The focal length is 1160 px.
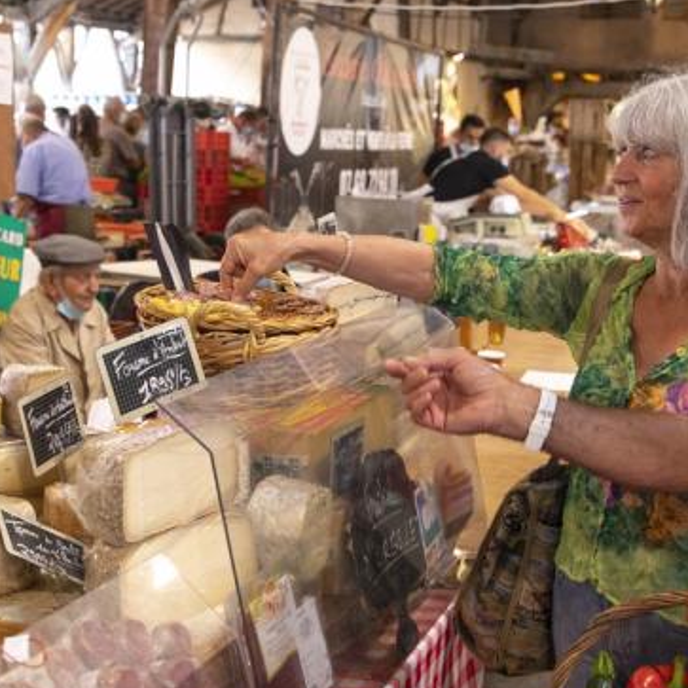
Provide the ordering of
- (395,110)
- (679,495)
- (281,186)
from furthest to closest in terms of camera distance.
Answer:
(395,110), (281,186), (679,495)

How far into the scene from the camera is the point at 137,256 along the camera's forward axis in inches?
333

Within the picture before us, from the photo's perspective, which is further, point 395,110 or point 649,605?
point 395,110

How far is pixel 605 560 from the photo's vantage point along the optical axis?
6.58 ft

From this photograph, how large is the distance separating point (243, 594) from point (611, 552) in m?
0.77

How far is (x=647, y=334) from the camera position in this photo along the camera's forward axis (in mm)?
2059

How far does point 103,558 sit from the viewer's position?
1520 millimetres

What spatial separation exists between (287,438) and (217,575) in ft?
0.91

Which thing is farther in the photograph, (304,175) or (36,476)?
(304,175)

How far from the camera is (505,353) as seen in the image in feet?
17.2

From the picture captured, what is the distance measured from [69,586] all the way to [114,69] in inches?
936

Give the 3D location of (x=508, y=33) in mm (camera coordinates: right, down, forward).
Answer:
(3366, -6359, 23830)

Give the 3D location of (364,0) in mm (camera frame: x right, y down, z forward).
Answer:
(295, -4889, 16509)

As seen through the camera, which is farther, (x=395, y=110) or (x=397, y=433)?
(x=395, y=110)

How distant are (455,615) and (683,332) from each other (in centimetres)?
66

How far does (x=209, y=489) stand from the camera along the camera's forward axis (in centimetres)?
160

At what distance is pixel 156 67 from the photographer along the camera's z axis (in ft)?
32.5

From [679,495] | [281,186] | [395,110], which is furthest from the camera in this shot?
[395,110]

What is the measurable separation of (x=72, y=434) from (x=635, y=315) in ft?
3.28

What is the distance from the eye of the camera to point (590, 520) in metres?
2.04

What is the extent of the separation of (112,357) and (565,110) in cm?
2388

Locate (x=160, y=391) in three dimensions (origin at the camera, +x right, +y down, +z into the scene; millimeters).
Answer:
(-278, 71, 1750)

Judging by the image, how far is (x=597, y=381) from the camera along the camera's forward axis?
203cm
